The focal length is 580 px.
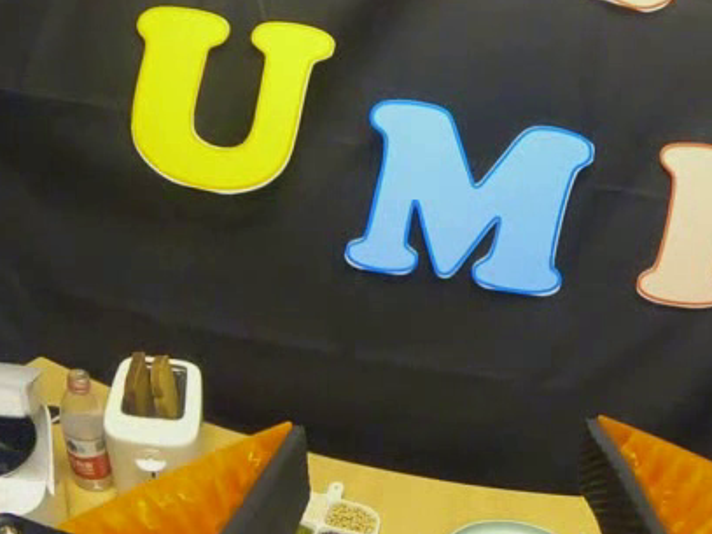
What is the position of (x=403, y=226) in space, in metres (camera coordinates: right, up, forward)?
(0.072, 0.070, 0.863)

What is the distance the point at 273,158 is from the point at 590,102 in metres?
0.496

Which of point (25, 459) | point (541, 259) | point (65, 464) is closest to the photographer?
point (25, 459)

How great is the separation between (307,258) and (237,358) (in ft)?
0.789

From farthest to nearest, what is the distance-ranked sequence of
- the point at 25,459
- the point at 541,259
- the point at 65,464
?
the point at 541,259 > the point at 65,464 > the point at 25,459

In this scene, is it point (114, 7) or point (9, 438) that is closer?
point (9, 438)

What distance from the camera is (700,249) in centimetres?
80.9

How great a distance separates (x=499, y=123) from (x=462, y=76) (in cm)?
9.8

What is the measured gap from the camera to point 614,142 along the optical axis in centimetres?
78.7

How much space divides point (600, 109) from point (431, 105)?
0.873 feet

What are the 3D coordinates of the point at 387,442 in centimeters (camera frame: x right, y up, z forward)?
(4.7, -35.8, 97.2)

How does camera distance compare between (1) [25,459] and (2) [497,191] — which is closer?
(1) [25,459]

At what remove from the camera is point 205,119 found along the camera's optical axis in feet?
2.725

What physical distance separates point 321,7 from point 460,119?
0.290 metres

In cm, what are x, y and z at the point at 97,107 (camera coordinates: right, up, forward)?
(-43.6, 27.7, 82.6)

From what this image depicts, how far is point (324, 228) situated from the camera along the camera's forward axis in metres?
0.871

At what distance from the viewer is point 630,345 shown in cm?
87.1

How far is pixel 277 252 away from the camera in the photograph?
2.915ft

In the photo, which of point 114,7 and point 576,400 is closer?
point 114,7

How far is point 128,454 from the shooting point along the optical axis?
2.070ft

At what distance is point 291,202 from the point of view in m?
0.862

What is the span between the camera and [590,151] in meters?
0.794

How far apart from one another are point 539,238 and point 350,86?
39.7cm
